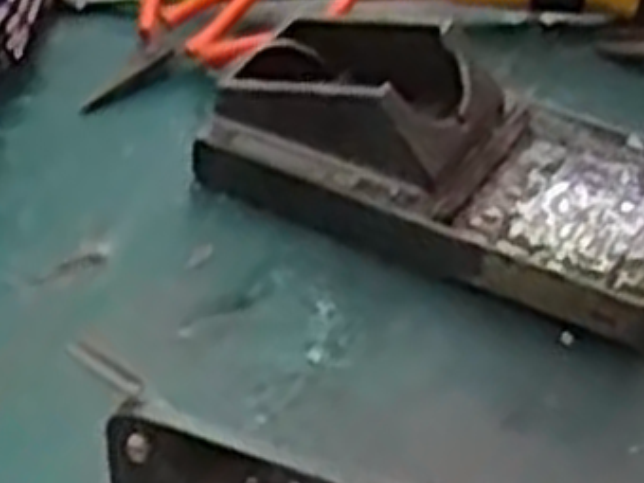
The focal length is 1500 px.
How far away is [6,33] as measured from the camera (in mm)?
521

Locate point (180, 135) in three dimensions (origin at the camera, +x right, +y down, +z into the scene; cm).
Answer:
(-4.8, -3.6, 51.1)

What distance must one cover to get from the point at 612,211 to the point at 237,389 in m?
0.14

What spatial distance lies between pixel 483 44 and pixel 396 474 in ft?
0.67

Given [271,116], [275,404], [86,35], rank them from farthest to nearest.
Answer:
1. [86,35]
2. [271,116]
3. [275,404]

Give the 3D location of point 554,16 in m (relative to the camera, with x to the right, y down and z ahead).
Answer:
(0.088, -0.085, 0.571)

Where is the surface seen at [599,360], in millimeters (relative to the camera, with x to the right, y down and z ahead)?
(81, 35, 439)

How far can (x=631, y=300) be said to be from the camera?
449 mm

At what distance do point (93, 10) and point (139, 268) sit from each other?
148 mm

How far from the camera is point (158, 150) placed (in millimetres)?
507

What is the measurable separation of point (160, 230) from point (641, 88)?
189 mm

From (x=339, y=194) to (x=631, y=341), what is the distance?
10.1cm

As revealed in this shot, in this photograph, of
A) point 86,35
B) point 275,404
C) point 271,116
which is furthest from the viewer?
point 86,35

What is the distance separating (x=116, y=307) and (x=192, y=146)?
7.0 cm

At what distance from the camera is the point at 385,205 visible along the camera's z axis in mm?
465

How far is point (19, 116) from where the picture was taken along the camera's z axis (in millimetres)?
524

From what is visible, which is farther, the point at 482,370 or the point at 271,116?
the point at 271,116

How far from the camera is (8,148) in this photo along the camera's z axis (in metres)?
0.51

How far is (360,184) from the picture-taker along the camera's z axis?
0.47 m

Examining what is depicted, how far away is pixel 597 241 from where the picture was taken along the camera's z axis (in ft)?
1.53

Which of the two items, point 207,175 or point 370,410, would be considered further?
point 207,175

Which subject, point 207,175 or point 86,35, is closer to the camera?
point 207,175

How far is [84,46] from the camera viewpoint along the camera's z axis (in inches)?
22.05
